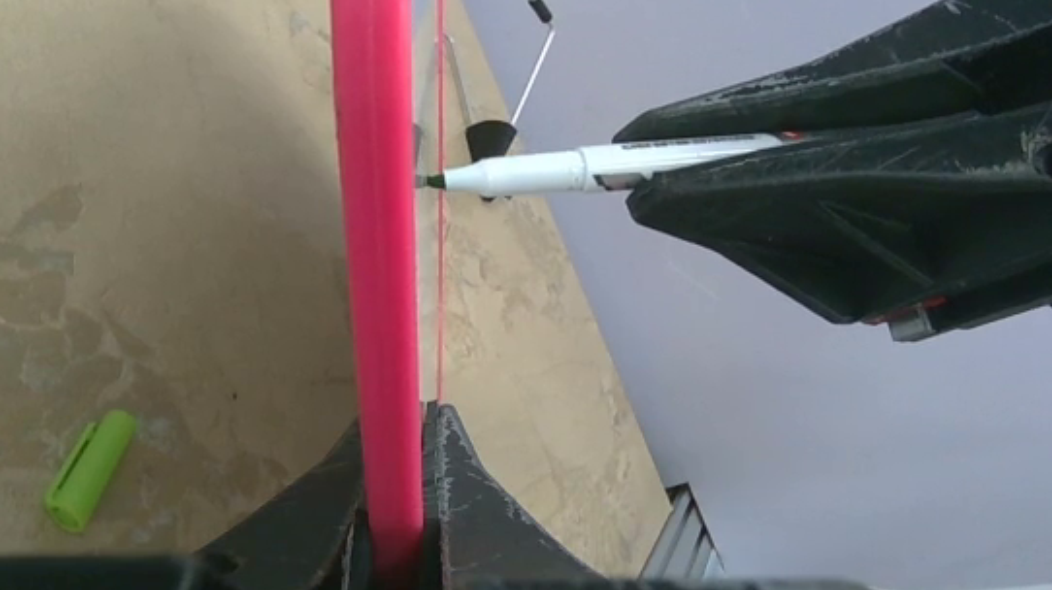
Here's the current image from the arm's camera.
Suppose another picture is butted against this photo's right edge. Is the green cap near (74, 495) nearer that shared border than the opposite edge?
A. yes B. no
B

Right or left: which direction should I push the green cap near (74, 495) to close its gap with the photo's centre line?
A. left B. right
B

